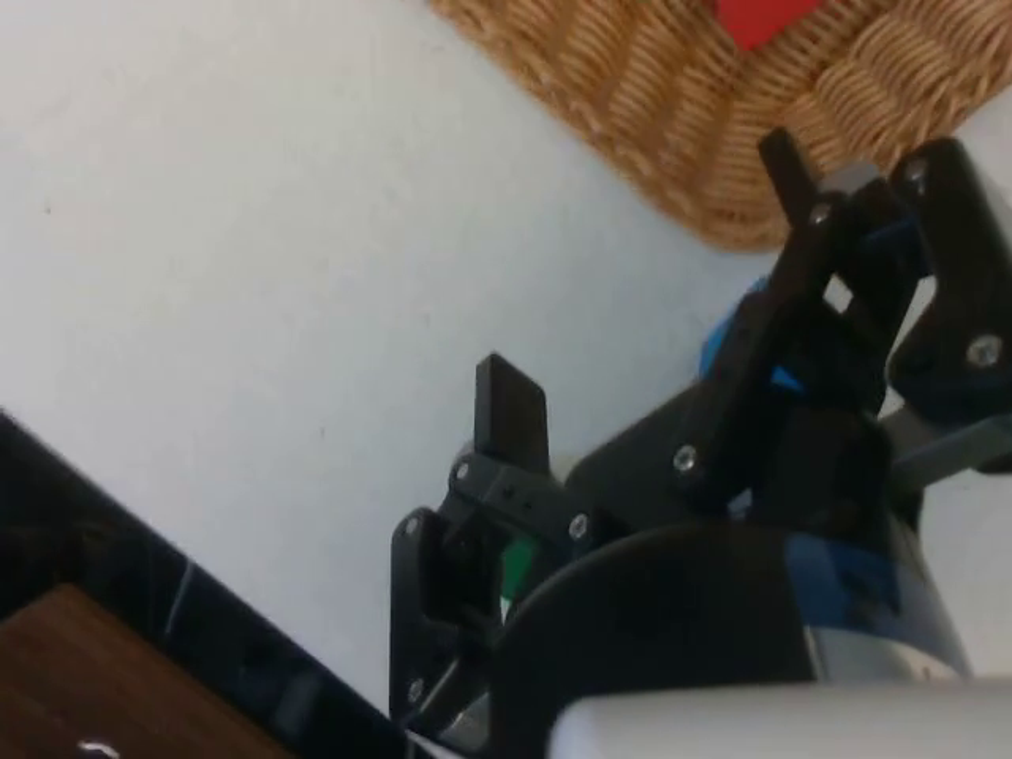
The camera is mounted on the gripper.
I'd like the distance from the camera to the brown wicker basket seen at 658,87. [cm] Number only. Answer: 35.2
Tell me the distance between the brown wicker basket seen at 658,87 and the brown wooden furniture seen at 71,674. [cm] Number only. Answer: 76.8
